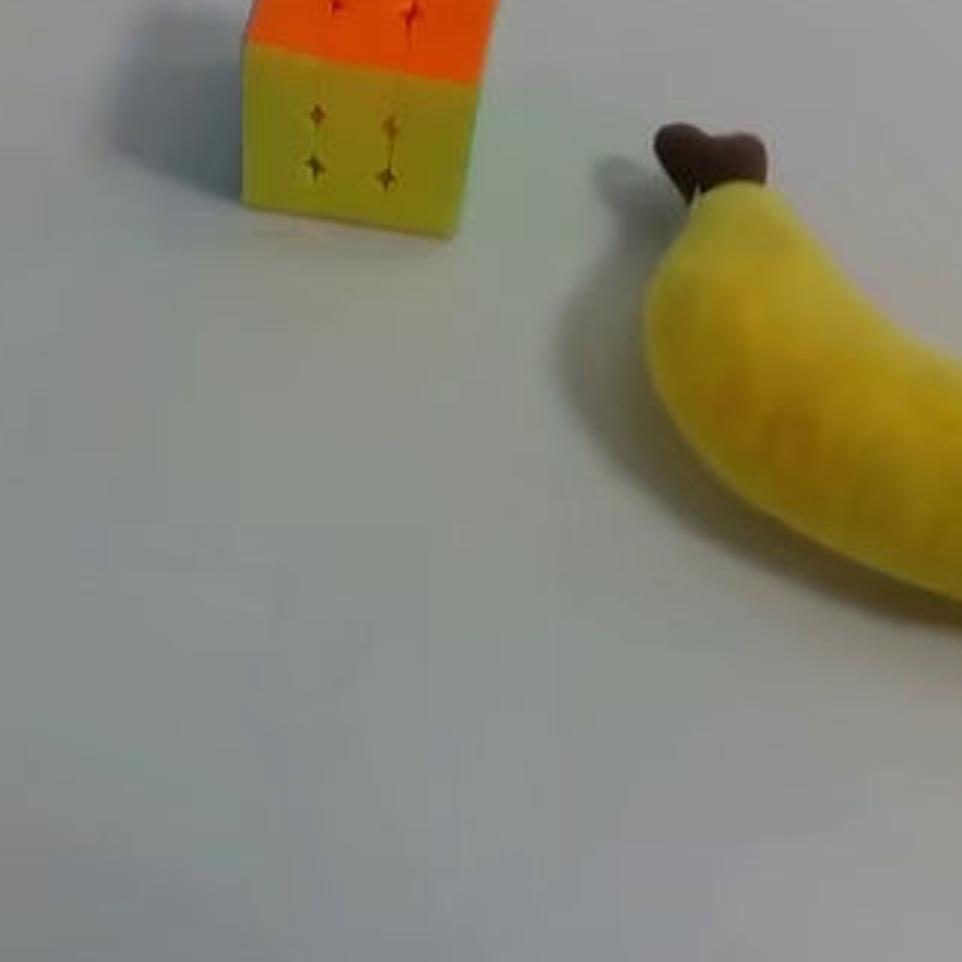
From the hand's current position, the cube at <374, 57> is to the right.
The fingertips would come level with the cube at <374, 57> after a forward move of 31.2 centimetres.
